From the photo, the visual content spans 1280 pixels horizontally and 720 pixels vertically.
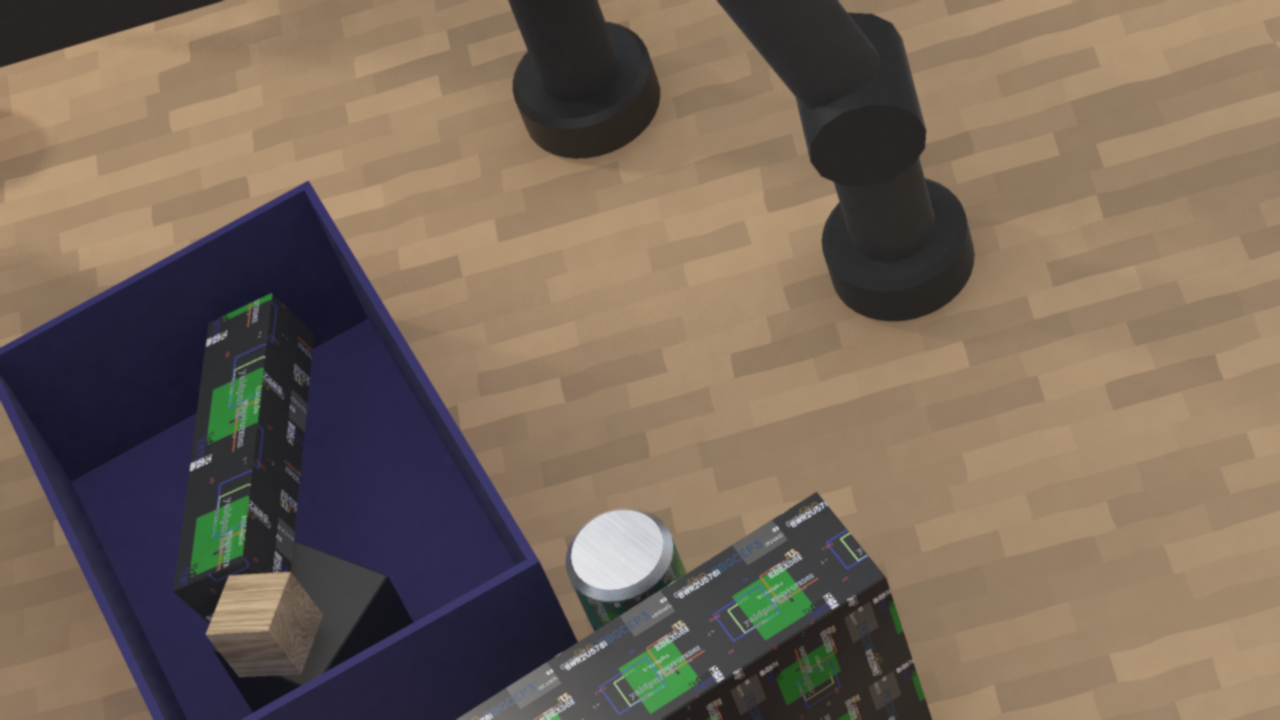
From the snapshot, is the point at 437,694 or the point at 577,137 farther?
the point at 577,137

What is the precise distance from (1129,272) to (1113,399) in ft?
0.274

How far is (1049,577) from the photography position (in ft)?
5.441

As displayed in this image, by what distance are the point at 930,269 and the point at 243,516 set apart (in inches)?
15.33

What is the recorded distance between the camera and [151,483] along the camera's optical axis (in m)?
1.829

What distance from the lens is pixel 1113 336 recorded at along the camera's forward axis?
5.702 feet

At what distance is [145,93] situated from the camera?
6.623 feet

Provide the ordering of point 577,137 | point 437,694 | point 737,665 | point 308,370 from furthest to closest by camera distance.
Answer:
point 577,137, point 308,370, point 437,694, point 737,665

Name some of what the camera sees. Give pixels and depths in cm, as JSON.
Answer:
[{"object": "box", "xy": [245, 452], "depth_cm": 168.5}]

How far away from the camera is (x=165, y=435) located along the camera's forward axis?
1.848m

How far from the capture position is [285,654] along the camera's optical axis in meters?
1.612

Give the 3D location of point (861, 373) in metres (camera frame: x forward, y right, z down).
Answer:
(1.762, 0.119, 0.007)

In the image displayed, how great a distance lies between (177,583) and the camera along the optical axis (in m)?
1.649

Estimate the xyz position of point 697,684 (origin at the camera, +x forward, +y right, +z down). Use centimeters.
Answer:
(149.0, 2.6, 14.8)

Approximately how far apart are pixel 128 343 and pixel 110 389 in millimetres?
33

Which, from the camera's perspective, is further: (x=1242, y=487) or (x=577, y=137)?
(x=577, y=137)

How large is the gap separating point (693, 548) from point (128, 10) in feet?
2.665

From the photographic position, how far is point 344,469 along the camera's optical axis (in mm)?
1803
